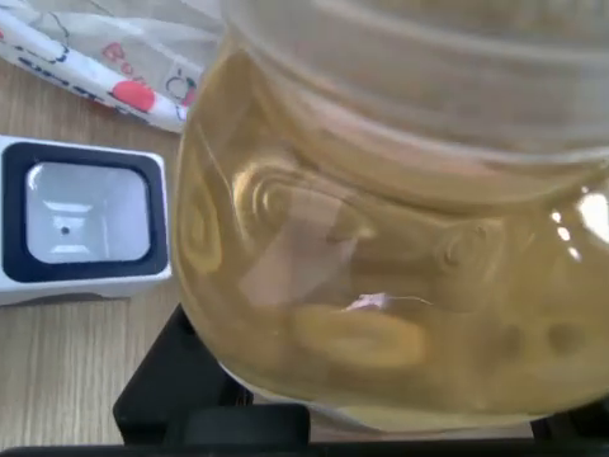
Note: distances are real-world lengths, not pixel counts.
what is distance between pixel 86,392 and pixel 28,86
Reply in plain English.
Answer: The Euclidean distance from pixel 86,392 to pixel 28,86 measures 22 cm.
Judging by depth only, is pixel 86,392 nearer to the viewer than pixel 204,46? True or false?
Answer: true
Which is nearest the camera out of pixel 133,32 and pixel 28,86? Reply in plain English.
Answer: Looking at pixel 133,32 and pixel 28,86, the camera sits closer to pixel 28,86.
What depth does the camera see pixel 64,311 at? Reply in plain English.
Answer: By my estimate, pixel 64,311 is 30 cm from the camera.
